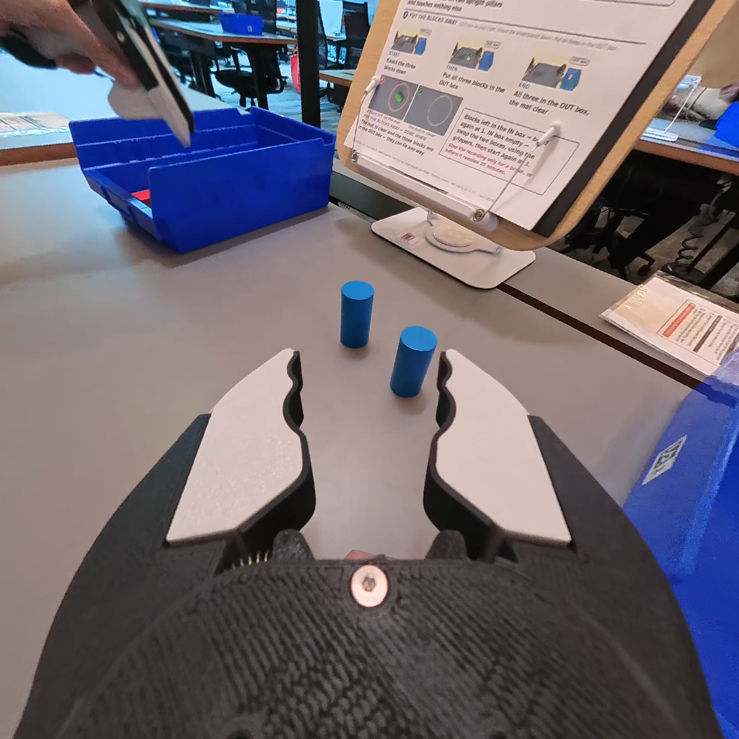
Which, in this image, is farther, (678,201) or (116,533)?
(678,201)

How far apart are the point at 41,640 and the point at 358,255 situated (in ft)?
1.443

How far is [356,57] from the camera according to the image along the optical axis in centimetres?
366.7

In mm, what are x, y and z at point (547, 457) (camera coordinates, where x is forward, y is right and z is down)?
(77, 44, 22)

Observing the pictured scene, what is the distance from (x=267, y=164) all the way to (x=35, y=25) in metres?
0.210

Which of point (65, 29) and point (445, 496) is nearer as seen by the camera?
point (445, 496)

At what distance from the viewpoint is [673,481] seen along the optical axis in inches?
7.00

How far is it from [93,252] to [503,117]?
49.4 centimetres

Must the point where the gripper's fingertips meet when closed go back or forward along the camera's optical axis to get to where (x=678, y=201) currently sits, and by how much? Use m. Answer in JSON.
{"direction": "forward", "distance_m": 1.222}

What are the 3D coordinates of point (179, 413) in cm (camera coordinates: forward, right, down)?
(25.1, -15.4, 3.6)

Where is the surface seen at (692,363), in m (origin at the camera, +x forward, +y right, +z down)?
(0.344, 0.358, -0.006)

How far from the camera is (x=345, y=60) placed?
149.45 inches

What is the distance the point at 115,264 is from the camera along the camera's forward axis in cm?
37.6

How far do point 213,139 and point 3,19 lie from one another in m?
0.286

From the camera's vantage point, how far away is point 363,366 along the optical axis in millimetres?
303

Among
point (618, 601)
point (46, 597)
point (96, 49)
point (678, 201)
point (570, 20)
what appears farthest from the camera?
point (678, 201)

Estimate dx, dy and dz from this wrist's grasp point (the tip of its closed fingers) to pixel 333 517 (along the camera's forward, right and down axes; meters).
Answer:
(0.064, -0.025, 0.107)

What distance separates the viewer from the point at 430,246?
0.467 m

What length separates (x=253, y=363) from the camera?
0.961 ft

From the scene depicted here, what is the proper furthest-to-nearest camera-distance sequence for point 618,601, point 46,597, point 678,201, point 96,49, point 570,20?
point 678,201 > point 96,49 > point 570,20 > point 46,597 > point 618,601

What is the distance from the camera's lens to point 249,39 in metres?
2.431

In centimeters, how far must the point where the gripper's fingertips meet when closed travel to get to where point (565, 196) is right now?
26.3

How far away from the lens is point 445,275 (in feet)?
1.403

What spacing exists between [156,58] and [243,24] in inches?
137.18

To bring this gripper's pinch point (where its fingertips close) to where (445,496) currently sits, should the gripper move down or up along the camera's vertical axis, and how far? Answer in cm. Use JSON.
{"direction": "down", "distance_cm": 3.6}

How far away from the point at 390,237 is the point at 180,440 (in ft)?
1.498

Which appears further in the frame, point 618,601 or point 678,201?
point 678,201
